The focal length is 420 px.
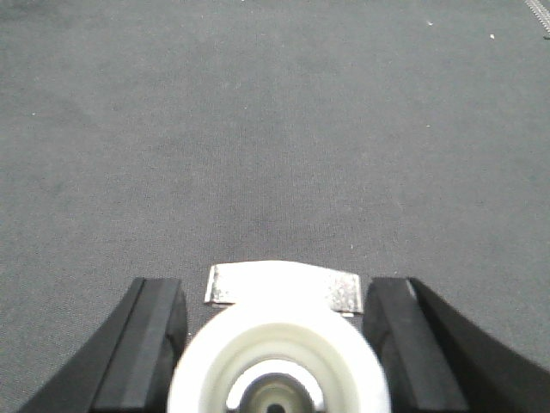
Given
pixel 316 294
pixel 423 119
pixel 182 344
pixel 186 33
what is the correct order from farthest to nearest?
pixel 186 33, pixel 423 119, pixel 316 294, pixel 182 344

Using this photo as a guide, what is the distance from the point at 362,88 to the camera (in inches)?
22.86

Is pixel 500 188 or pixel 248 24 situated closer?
pixel 500 188

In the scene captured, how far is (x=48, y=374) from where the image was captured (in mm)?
324

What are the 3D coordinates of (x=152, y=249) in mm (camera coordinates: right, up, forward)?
(-122, -58, 426)

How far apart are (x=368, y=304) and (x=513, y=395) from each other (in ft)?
0.153

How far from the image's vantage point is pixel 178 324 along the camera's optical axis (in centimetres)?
10.2

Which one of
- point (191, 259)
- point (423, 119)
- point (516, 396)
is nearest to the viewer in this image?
point (516, 396)

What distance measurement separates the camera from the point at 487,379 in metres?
0.070

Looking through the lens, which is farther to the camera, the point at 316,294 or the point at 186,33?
the point at 186,33

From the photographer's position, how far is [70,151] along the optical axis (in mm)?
496

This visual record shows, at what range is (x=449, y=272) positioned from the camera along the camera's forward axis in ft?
1.324

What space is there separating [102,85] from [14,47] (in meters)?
0.174

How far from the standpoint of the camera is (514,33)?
2.241 feet

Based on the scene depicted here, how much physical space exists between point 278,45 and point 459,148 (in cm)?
30.4

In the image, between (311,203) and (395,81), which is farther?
(395,81)

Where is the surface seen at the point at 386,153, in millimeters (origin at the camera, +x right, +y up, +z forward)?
(132, 46, 503)

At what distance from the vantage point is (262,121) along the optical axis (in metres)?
0.535

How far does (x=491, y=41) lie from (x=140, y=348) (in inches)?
28.81

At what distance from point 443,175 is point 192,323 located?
31.8cm

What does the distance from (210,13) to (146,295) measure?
0.676 meters

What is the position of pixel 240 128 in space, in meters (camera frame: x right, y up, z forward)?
(-0.043, 0.079, 0.527)

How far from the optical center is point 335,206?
451mm
